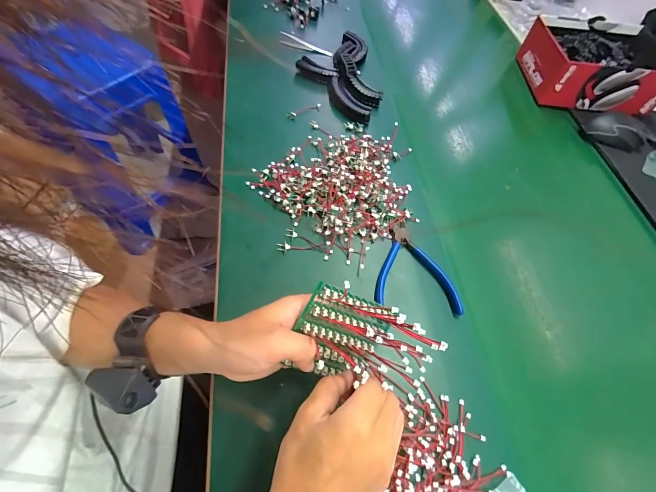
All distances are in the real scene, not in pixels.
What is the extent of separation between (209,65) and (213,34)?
0.419ft

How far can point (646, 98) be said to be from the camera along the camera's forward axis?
2.169ft

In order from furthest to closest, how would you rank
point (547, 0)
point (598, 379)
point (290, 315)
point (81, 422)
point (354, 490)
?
point (547, 0), point (598, 379), point (81, 422), point (290, 315), point (354, 490)

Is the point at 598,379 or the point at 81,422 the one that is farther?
the point at 598,379

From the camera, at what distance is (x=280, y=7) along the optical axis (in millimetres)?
711

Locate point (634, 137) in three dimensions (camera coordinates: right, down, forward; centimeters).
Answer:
(59.8, -21.3, 63.7)

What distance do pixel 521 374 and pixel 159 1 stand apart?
73.52 inches

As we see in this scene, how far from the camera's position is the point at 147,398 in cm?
28.3

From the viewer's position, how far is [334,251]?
0.422 metres

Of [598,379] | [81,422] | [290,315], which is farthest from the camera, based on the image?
[598,379]

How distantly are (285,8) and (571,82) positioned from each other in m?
0.607

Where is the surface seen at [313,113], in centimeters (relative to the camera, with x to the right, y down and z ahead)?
(-2.5, -23.0, 56.3)

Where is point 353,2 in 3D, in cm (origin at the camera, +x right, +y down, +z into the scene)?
(5.8, -55.7, 74.4)

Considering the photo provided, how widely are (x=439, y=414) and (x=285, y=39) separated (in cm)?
69.5

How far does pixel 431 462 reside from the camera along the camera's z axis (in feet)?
1.017

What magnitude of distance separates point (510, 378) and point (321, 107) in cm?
67.1

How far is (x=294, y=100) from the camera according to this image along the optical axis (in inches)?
22.61

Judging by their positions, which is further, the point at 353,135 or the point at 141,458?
the point at 353,135

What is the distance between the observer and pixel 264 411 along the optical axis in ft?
1.087

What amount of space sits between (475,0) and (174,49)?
4.178ft

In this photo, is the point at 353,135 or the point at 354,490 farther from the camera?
the point at 353,135

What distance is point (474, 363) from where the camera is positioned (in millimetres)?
758

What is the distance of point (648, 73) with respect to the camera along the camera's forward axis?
626mm
